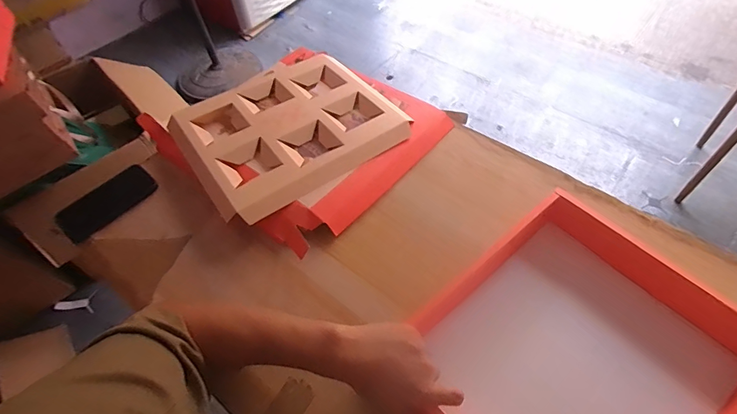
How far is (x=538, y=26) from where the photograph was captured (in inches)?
92.18

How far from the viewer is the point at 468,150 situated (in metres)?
0.752

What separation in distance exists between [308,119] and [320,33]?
1.870 m

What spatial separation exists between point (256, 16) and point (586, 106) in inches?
73.16

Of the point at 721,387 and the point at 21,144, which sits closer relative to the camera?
the point at 721,387

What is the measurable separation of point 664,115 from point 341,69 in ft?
5.622

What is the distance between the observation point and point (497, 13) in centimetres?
243.6

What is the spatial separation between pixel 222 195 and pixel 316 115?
239 mm

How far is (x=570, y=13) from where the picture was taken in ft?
7.873

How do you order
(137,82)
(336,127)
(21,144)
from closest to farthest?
1. (336,127)
2. (21,144)
3. (137,82)

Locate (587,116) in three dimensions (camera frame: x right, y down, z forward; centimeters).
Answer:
(100.1, -41.4, 190.6)

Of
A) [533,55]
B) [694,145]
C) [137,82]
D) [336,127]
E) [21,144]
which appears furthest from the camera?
[533,55]

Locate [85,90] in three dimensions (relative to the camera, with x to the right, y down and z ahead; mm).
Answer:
(-984, -404, 1448)

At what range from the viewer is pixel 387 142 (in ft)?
2.411

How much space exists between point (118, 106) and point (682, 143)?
89.38 inches

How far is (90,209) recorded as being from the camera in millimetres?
708

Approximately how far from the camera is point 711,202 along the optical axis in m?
1.604

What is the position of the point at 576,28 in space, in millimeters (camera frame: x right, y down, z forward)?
(1162, -997, 2327)

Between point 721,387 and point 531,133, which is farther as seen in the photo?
point 531,133

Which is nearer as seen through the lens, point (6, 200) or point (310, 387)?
point (310, 387)

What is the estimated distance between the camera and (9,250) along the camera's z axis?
1.239 metres

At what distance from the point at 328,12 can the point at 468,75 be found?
3.247 feet

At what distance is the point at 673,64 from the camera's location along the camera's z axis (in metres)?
2.168
